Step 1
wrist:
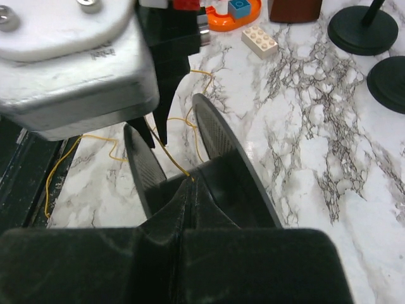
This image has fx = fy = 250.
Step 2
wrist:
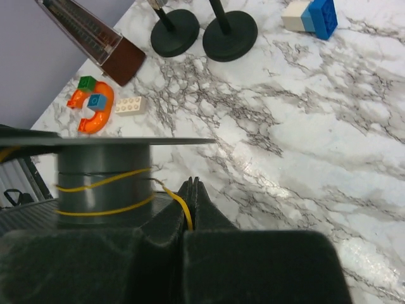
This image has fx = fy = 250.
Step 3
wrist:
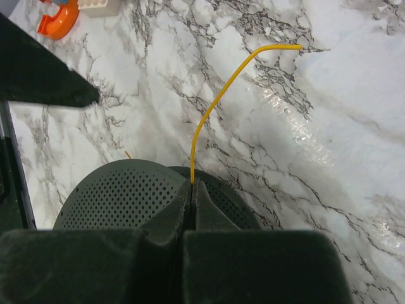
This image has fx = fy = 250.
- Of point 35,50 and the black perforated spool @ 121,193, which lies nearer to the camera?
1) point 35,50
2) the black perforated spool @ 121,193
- 1
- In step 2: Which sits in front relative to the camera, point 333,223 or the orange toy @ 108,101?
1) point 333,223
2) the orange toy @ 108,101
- 1
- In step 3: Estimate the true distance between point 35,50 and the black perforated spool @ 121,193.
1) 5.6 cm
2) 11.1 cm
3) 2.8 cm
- 2
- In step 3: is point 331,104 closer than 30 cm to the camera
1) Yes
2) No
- 1
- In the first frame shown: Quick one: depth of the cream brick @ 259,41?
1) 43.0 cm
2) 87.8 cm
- 1
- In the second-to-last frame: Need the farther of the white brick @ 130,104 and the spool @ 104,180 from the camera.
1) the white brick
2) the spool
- 1
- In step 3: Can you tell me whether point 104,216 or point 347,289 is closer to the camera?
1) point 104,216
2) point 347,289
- 2
